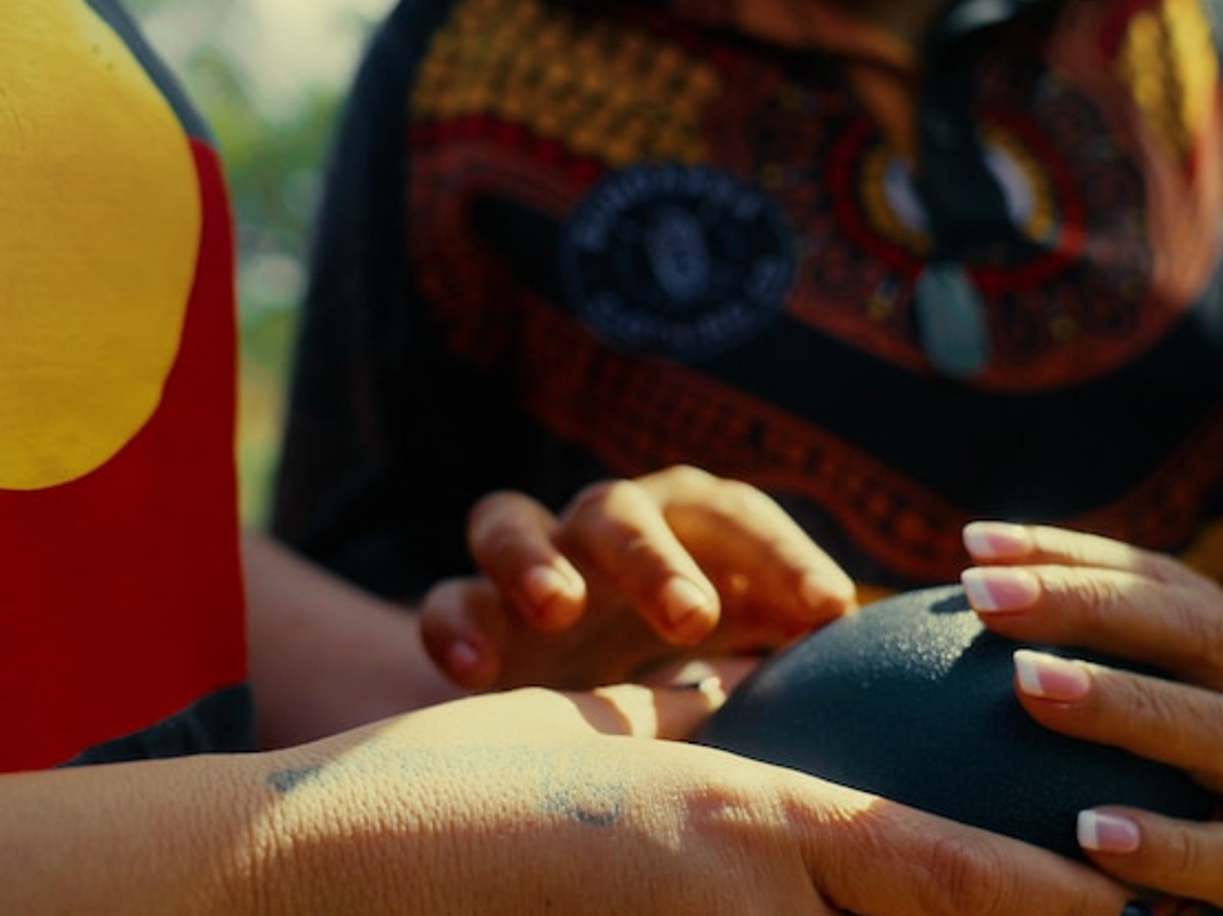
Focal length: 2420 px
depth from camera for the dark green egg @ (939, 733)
The camera sees the dark green egg @ (939, 733) at a depth of 496 millimeters.
